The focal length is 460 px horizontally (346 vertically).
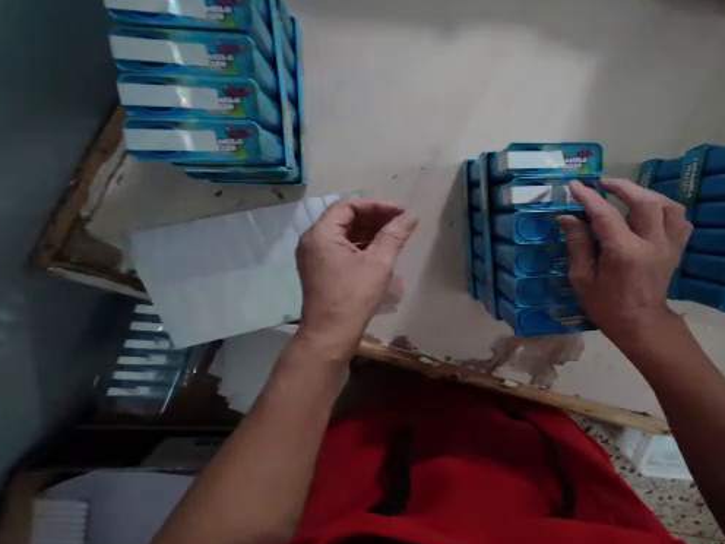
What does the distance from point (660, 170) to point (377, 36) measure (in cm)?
38.0

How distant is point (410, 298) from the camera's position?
0.58m

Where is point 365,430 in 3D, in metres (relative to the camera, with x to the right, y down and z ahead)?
(0.010, 0.283, 0.648)

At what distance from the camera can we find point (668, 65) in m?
0.48

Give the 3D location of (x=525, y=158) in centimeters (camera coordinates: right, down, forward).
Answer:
(12.5, -11.7, 33.4)

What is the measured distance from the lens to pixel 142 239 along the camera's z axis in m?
0.58

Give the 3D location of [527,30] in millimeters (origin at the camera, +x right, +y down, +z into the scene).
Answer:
(186, -369, 487)

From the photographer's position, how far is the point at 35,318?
728mm

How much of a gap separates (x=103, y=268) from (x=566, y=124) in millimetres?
562

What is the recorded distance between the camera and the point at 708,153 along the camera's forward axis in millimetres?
380

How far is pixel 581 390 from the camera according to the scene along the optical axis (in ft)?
1.95

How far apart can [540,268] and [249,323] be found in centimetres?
35.2

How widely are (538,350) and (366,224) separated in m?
0.36

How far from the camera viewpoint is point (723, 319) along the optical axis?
558 millimetres

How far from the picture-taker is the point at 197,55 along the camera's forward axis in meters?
0.33

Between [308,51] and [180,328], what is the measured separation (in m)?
0.41

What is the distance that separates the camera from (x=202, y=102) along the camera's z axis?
1.122ft

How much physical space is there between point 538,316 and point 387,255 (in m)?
0.15
